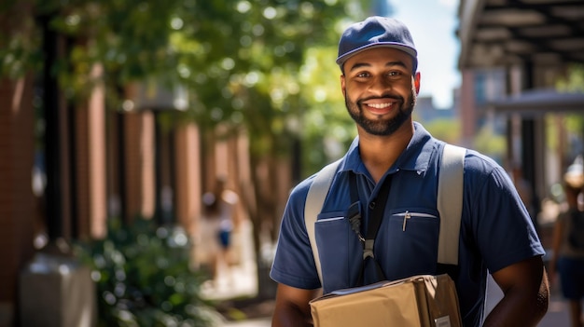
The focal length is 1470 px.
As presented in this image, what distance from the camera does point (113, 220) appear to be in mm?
19533

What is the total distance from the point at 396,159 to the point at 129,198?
21.7 meters

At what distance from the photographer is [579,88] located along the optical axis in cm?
6329

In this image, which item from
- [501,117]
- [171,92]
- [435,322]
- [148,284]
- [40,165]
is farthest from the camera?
[40,165]

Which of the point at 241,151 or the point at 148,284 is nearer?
the point at 148,284

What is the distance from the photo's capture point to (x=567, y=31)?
67.7ft

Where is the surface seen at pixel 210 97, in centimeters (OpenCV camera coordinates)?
(-110, -90, 1981)

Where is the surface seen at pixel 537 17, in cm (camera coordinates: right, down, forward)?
(320, -191, 1907)

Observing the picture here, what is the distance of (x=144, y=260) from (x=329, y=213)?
38.2 feet

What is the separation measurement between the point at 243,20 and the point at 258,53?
367cm

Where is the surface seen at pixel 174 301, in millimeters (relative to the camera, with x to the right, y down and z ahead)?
(-1217, 1436, 15238)

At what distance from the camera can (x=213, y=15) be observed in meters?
12.7

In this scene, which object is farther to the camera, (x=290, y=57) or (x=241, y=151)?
(x=241, y=151)

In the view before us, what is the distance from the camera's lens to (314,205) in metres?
4.26

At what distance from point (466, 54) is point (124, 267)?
9029 millimetres

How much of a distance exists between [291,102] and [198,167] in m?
13.4

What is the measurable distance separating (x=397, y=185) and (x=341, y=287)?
336 mm

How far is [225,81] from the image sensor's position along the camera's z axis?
768 inches

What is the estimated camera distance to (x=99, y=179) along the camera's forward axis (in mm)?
21492

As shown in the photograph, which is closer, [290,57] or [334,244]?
[334,244]

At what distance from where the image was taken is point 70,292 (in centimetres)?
1311

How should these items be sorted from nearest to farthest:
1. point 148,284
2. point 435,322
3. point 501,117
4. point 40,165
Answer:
point 435,322 → point 148,284 → point 501,117 → point 40,165

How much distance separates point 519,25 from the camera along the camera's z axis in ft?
65.0
